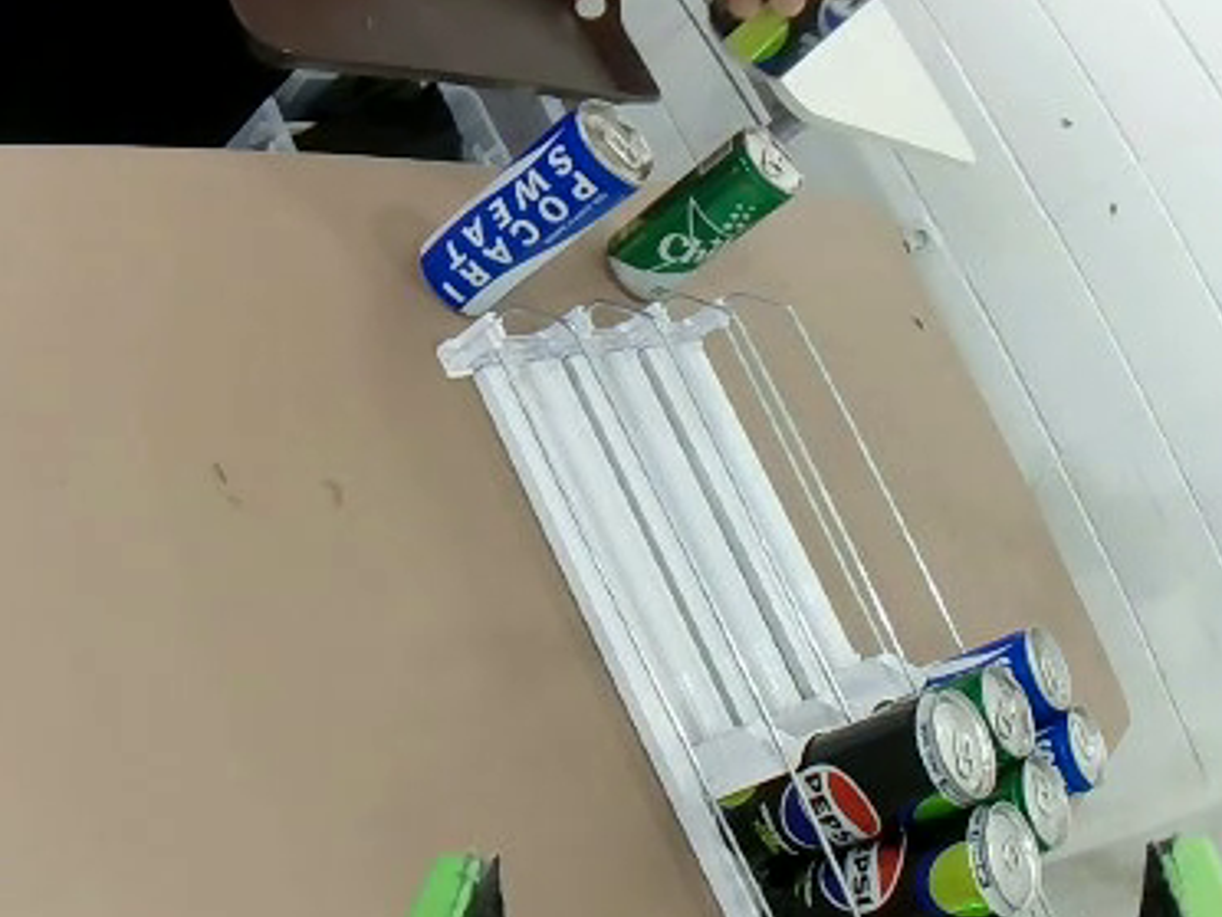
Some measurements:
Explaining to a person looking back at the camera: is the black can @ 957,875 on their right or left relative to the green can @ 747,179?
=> left
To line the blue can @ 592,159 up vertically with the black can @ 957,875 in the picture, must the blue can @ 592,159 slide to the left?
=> no
